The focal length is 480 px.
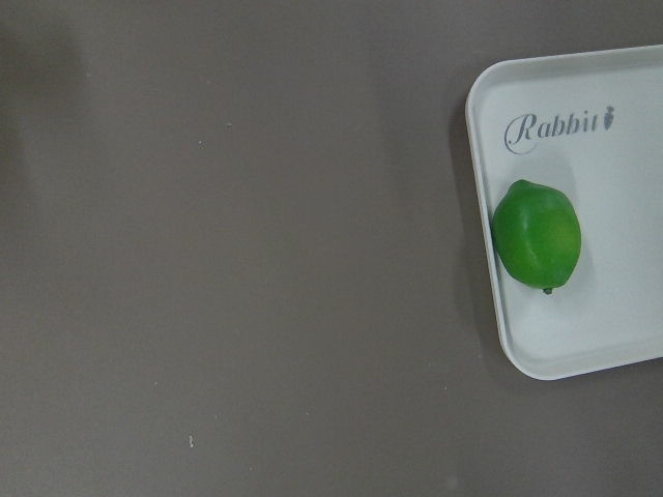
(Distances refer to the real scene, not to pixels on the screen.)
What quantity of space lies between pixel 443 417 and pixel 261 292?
15.2 cm

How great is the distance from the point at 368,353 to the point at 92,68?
9.94 inches

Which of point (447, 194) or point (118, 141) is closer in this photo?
point (118, 141)

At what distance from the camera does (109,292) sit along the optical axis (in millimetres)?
301

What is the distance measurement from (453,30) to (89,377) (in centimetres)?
33.0

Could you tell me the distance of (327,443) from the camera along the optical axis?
1.051ft

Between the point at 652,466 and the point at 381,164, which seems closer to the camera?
the point at 381,164

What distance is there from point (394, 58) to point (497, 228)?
13.3cm

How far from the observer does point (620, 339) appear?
34.8 centimetres

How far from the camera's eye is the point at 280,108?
1.033ft

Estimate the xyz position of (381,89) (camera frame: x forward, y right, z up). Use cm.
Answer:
(32.4, 3.3, 10.9)

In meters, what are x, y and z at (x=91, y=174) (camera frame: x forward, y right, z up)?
(0.299, -0.149, 0.048)

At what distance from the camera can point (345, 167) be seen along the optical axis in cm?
32.1

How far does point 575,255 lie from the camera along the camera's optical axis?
0.971 ft

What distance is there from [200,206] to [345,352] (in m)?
0.135

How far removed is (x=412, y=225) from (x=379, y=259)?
3.3 centimetres

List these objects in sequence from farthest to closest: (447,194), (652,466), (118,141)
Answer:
(652,466)
(447,194)
(118,141)

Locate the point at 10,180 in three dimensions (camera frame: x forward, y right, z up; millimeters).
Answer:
(292, -195, 43)

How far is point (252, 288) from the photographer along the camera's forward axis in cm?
31.3

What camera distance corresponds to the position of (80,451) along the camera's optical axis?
0.299 m

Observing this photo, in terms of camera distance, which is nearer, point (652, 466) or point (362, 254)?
point (362, 254)

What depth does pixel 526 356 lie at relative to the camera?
0.338 m

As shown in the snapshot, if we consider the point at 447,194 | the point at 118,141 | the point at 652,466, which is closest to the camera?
the point at 118,141
